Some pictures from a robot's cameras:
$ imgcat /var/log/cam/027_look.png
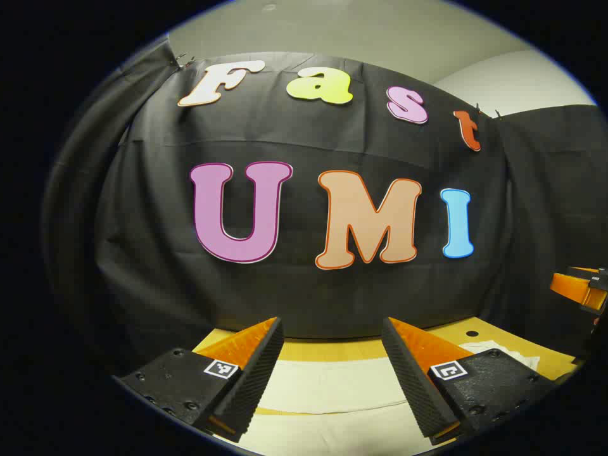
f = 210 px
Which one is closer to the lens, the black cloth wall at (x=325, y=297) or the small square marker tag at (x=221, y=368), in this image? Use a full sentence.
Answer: It looks like the small square marker tag is nearer.
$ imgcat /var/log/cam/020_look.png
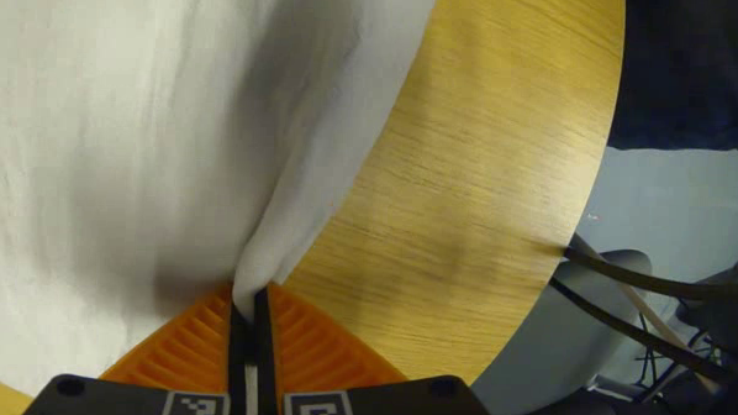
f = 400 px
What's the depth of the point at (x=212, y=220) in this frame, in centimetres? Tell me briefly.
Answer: Somewhere near 12.9 centimeters.
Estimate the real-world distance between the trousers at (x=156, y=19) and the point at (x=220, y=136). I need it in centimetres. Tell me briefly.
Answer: Somewhere around 5.2 centimeters.
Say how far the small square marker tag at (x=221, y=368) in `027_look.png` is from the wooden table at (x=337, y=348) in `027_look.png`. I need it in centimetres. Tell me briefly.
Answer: Just about 66.6 centimeters.
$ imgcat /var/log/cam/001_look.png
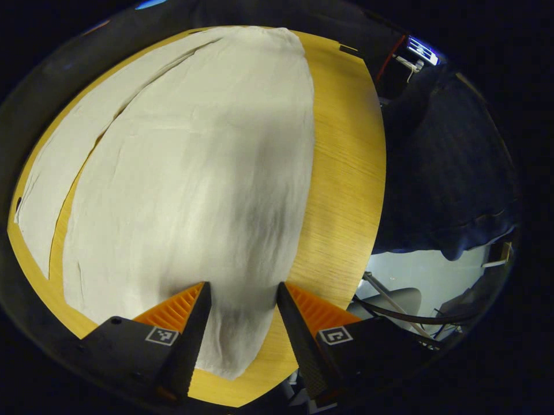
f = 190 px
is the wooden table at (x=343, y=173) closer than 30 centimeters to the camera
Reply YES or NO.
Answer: YES.
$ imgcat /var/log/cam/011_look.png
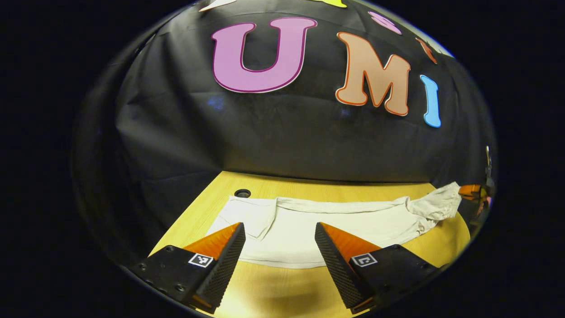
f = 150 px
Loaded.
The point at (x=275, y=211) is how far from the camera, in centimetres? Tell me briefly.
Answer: Somewhere near 35.0 centimeters.
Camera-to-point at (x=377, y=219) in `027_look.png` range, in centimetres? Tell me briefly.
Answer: 58.9 centimeters, roughly.
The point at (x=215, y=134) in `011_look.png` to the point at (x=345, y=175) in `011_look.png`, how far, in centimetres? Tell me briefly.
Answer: That's roughly 47.2 centimeters.
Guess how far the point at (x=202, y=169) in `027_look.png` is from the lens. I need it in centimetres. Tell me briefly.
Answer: About 58.2 centimeters from the camera.
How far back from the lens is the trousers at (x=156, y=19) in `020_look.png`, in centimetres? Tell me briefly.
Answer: Estimated at 10.3 centimeters.
